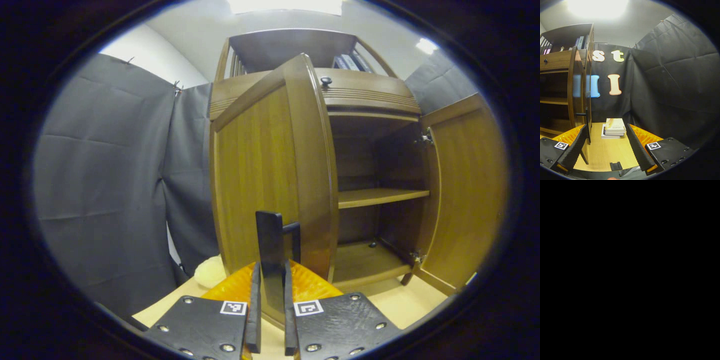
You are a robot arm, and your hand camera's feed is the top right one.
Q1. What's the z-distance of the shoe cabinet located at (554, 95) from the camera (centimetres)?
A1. The shoe cabinet located at (554, 95) sits about 52.7 cm away.

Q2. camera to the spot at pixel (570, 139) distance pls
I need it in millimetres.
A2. 62 mm from the camera.

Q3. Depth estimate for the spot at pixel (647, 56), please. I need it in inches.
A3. Estimated at 35.2 in.

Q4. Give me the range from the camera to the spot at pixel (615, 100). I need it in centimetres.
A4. 111.9 cm or so.

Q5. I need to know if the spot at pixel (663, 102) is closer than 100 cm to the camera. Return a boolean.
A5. True

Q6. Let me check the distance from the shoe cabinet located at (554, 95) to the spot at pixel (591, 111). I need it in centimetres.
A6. My estimate is 52.4 cm.

